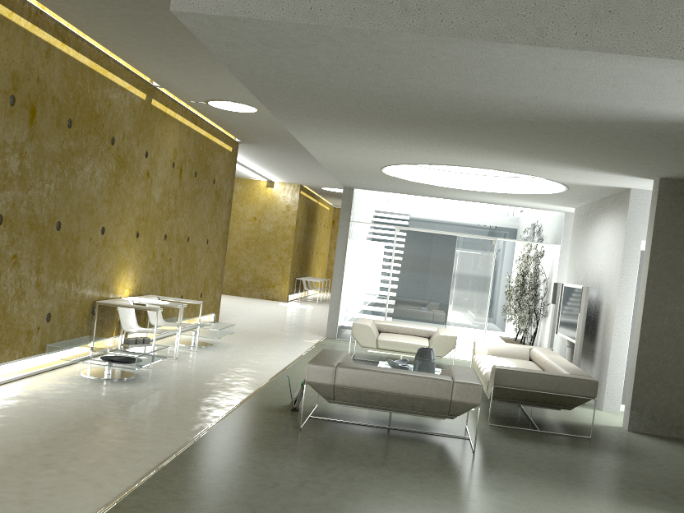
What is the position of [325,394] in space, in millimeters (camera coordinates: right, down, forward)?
(-135, 1170, 6174)

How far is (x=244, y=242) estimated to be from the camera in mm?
20459

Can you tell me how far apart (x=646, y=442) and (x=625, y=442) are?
28 centimetres

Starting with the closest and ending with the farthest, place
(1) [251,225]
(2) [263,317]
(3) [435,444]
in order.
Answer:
(3) [435,444] → (2) [263,317] → (1) [251,225]

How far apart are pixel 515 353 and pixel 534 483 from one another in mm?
4350

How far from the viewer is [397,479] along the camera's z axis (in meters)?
4.99

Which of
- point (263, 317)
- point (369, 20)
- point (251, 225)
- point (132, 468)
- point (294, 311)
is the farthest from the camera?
point (251, 225)

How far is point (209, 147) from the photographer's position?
11.7 m

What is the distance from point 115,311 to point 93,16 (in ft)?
11.9

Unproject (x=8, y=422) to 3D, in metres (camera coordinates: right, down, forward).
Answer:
(-2.43, 1.21, 5.38)

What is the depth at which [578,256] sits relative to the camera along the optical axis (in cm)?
1105

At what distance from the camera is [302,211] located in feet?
69.7

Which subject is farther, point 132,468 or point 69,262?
point 69,262

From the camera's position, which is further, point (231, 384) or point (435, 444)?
point (231, 384)

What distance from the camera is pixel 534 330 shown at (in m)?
14.2

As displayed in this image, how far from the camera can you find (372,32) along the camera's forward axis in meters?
3.93

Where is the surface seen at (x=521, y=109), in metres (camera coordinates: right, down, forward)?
(1.31, -1.07, 5.28)

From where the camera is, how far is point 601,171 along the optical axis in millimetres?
7644

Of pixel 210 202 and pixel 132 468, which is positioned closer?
pixel 132 468

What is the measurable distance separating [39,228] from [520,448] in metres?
4.81

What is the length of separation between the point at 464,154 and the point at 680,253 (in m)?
2.51

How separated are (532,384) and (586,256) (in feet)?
13.2

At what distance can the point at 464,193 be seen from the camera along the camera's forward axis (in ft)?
38.0
